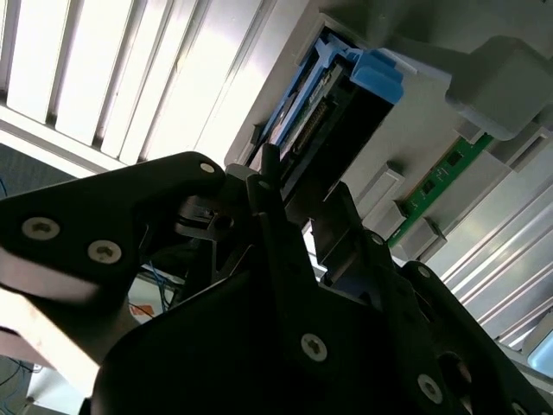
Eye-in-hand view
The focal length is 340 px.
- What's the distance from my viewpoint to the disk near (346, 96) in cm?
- 11 cm
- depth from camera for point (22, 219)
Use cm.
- 7 cm
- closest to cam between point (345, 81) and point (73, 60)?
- point (345, 81)
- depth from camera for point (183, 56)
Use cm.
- 25 cm
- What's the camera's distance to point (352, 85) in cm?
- 11 cm
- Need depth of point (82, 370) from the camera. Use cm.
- 6 cm
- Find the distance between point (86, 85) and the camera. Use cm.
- 27 cm
